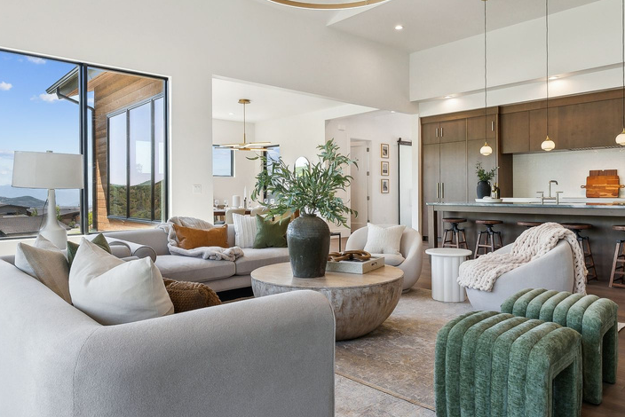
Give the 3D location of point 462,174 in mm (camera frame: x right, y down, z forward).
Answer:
(2886, -661, 8706)

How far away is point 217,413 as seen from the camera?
131cm

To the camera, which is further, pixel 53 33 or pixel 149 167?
pixel 149 167

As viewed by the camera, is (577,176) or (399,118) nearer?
(577,176)

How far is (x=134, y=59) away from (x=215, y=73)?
108 cm

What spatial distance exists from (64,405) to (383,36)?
314 inches

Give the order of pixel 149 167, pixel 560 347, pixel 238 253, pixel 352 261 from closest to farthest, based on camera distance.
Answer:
1. pixel 560 347
2. pixel 352 261
3. pixel 238 253
4. pixel 149 167

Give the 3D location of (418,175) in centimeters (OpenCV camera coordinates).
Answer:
(220, -70, 943)

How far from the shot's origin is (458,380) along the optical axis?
1981 mm

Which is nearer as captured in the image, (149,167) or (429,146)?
(149,167)

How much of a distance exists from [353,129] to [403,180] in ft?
8.23

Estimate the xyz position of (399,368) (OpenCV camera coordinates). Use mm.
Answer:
(518, 948, 2753)

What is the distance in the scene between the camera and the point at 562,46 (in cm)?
688

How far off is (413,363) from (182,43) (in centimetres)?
485

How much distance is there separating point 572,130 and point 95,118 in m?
7.03

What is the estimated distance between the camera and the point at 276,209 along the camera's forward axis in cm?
327

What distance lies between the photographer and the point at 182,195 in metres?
5.94

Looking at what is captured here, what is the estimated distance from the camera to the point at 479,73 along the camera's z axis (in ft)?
26.0

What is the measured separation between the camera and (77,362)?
109 centimetres

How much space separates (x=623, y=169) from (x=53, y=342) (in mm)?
8264

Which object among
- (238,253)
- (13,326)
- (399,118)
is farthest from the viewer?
(399,118)

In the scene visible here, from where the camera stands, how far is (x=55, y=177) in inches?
139

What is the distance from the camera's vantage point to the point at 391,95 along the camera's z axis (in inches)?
342
